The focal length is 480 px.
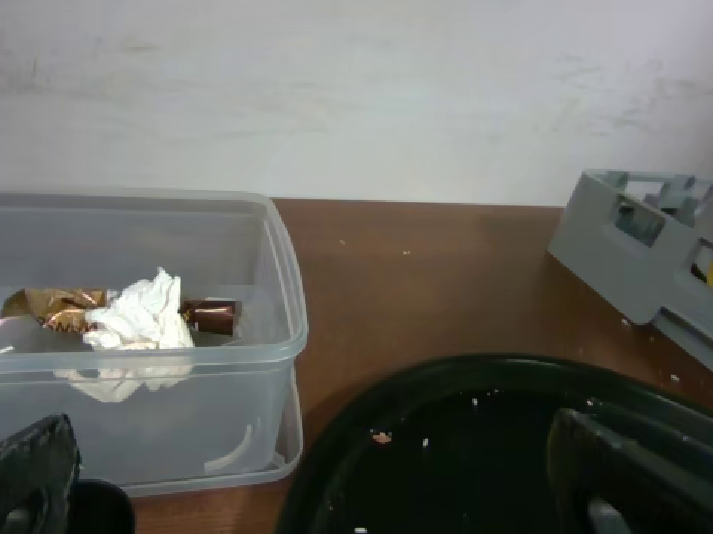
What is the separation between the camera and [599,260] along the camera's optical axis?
0.536m

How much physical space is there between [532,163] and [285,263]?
54.0 cm

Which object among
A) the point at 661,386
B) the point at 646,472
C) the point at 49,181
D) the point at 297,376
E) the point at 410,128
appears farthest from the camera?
the point at 410,128

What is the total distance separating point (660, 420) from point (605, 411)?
37 millimetres

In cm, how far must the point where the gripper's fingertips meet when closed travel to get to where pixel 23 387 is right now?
15.5

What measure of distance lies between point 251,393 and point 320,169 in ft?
1.468

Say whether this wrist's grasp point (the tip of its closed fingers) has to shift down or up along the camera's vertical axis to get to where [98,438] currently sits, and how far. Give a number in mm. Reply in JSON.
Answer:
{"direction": "down", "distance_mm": 45}

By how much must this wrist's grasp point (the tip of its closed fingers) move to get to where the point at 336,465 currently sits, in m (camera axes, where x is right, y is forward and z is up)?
(-0.003, 0.186, -0.082)

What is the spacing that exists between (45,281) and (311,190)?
353mm

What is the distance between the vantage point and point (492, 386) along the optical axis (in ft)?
1.195

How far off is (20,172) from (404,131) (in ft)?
1.542

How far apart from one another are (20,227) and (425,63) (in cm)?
47.6

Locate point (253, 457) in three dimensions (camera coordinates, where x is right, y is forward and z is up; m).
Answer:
(-0.057, 0.261, -0.105)

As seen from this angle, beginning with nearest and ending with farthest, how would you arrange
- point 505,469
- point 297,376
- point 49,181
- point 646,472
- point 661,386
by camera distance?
point 646,472 < point 505,469 < point 297,376 < point 661,386 < point 49,181

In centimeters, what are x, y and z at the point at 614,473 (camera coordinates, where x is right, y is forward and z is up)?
(4.0, 7.8, -3.2)

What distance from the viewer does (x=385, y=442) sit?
1.007ft

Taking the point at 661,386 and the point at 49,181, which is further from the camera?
the point at 49,181

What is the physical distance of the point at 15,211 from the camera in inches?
12.69

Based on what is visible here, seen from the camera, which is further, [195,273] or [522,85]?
[522,85]

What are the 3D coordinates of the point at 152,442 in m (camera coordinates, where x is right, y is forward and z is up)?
(-0.097, 0.221, -0.084)

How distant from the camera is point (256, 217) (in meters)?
0.353

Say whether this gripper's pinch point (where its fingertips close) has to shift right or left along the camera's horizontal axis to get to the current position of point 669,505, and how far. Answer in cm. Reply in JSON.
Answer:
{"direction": "right", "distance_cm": 5.0}

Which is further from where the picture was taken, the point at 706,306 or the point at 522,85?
the point at 522,85

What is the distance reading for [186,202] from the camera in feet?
1.135

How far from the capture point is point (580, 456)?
0.087 meters

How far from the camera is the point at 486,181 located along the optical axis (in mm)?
706

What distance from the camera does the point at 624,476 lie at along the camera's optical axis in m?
0.075
